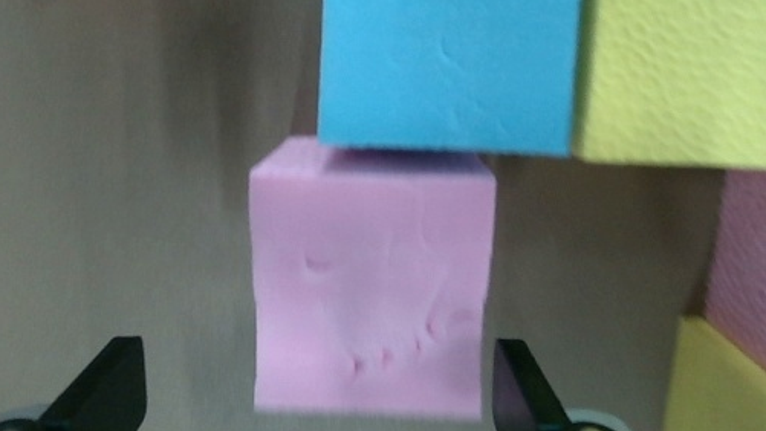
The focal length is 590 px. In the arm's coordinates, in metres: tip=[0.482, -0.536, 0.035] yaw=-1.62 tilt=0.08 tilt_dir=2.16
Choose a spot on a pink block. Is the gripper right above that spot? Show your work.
Pink block: at (373, 239)
Going straight down, the gripper lands at: (319, 374)
Offset right in the picture: about 0.017 m
Offset up in the picture: about 0.044 m
Picture right, in the arm's axes = (cos(yaw), sin(yaw)) = (cos(-1.62), sin(-1.62)) = (-0.049, -0.999)
Picture up, in the arm's axes = (-sin(yaw), cos(yaw)) = (0.999, -0.049)
Move = offset right * picture right + offset up * picture up = 0.017 * (-0.049, -0.999) + 0.044 * (0.999, -0.049) = (0.043, -0.019) m
Goal = tip + move = (0.482, -0.536) + (0.043, -0.019) = (0.525, -0.555) m
Length of the move = sqrt(0.043^2 + (-0.019)^2) = 0.047 m
Lined up (within 0.02 m)? 0.047 >= 0.02, so no
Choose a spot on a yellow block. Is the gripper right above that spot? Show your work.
Yellow block: at (710, 68)
Going straight down, the gripper lands at: (319, 374)
Offset right in the picture: about 0.091 m
Offset up in the picture: about 0.084 m
Picture right, in the arm's axes = (cos(yaw), sin(yaw)) = (cos(-1.62), sin(-1.62)) = (-0.049, -0.999)
Picture up, in the arm's axes = (-sin(yaw), cos(yaw)) = (0.999, -0.049)
Move = offset right * picture right + offset up * picture up = 0.091 * (-0.049, -0.999) + 0.084 * (0.999, -0.049) = (0.079, -0.095) m
Goal = tip + move = (0.482, -0.536) + (0.079, -0.095) = (0.561, -0.631) m
Length of the move = sqrt(0.079^2 + (-0.095)^2) = 0.124 m
Lined up (within 0.02 m)? 0.124 >= 0.02, so no
